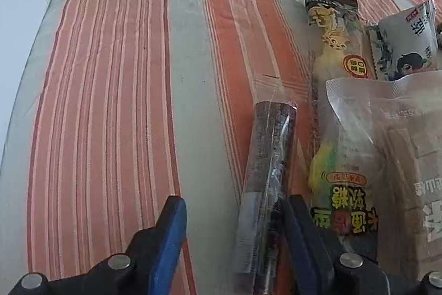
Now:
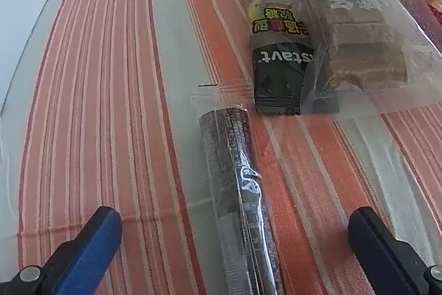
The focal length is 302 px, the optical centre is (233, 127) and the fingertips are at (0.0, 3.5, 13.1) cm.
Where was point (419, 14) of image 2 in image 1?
out of view
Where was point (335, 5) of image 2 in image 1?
[433, 235]
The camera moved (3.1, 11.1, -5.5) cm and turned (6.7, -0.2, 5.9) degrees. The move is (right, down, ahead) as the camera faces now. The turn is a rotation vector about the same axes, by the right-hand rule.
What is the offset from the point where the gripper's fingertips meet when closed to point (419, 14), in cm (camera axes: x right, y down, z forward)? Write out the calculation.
Same point in image 1: out of view, so can't triangulate
Depth by eye ≈ 15.5 cm
Right of the camera ≈ 11.8 cm
Down from the camera ≈ -7.1 cm
From the fingertips = (right, down, depth) - fingertips = (11.8, -7.1, 15.5) - (0.0, 3.5, 13.1) = (11.8, -10.6, 2.4) cm
Between the fingers? no
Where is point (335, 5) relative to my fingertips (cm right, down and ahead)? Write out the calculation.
Same point in image 1: (433, 235)
Lens distortion: too large to triangulate
Depth by eye ≈ 14.7 cm
Right of the camera ≈ 5.5 cm
Down from the camera ≈ -6.6 cm
From the fingertips = (right, down, depth) - fingertips = (5.5, -6.6, 14.7) - (0.0, 3.5, 13.1) = (5.5, -10.1, 1.6) cm
Between the fingers? no
